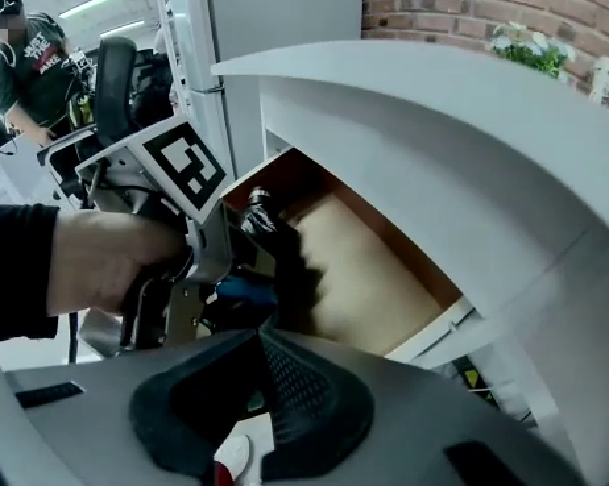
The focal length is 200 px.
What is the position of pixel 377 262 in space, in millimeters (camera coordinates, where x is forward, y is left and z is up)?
(269, -98, -27)

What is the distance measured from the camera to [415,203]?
111 millimetres

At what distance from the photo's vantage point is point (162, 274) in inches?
4.40

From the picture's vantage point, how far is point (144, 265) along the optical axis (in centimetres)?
10.7

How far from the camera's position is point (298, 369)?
0.079m

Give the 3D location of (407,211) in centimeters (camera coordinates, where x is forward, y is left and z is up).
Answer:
(11.9, -6.4, 1.8)

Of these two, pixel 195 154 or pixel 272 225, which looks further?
pixel 272 225

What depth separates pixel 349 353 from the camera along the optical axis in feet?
0.286

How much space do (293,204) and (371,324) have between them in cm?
22.2

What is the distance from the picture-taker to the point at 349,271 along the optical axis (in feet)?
0.896

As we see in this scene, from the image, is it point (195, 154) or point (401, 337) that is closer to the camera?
point (195, 154)

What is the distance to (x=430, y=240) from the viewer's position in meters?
0.112

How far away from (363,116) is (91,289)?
205mm

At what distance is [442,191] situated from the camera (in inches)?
3.66

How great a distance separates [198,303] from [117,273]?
0.197 ft

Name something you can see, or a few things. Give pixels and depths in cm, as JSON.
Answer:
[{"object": "umbrella", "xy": [261, 220], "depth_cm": 23.7}]

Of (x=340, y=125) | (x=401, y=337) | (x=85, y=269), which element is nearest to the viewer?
(x=85, y=269)

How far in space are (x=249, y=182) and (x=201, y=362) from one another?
260 millimetres
